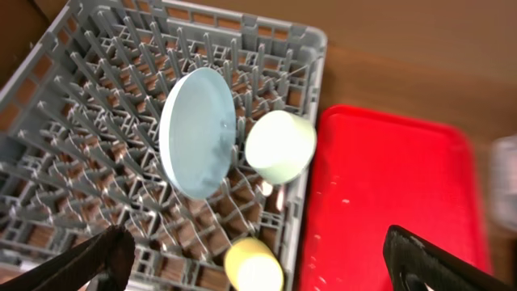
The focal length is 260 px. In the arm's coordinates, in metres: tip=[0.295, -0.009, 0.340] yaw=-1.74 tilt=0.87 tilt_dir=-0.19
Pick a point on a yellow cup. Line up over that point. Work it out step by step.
Yellow cup: at (252, 266)
Where the gripper would land: (252, 254)
Gap right in the image ≈ -0.001 m
Gap up in the image ≈ -0.014 m
Image right, in the arm's axes = (cos(yaw), sin(yaw)) = (cos(-1.74), sin(-1.74)) = (-0.168, -0.986)
Image up, in the arm's axes = (-sin(yaw), cos(yaw)) = (0.986, -0.168)
Move = gap right × image right + gap up × image up = -0.001 × (-0.168, -0.986) + (-0.014) × (0.986, -0.168) = (-0.014, 0.003) m
Target = tip + move = (0.295, -0.009) + (-0.014, 0.003) = (0.281, -0.006) m
Length of the move = √((-0.014)² + 0.003²) = 0.014 m
Lined up to begin with (within 0.02 m)? 0.014 < 0.02, so yes
